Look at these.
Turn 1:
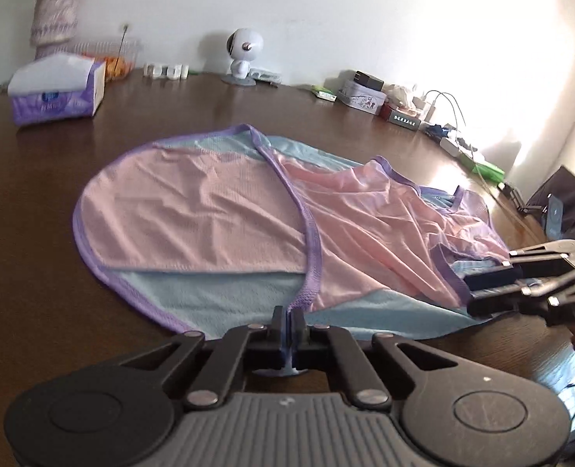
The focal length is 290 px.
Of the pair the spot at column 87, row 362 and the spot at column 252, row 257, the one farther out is the spot at column 252, row 257.
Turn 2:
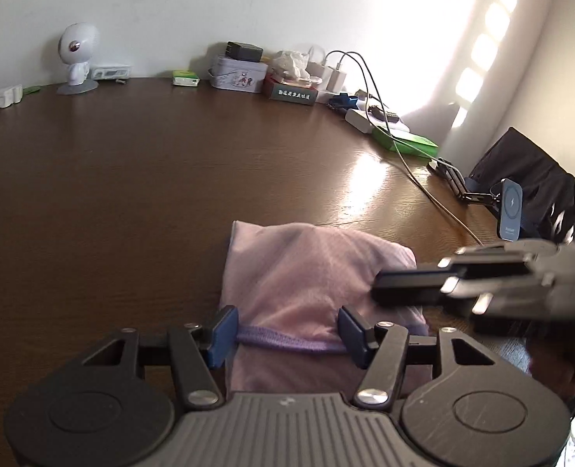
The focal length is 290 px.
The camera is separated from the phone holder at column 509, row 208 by 34 cm.
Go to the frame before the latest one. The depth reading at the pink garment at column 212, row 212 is 23 cm.
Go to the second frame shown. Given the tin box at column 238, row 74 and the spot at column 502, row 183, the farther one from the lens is the tin box at column 238, row 74.
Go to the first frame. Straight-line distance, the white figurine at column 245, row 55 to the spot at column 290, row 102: 16 cm.
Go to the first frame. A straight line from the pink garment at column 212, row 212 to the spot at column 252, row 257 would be 5 cm long.
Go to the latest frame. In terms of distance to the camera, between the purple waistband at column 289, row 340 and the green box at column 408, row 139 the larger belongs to the green box.
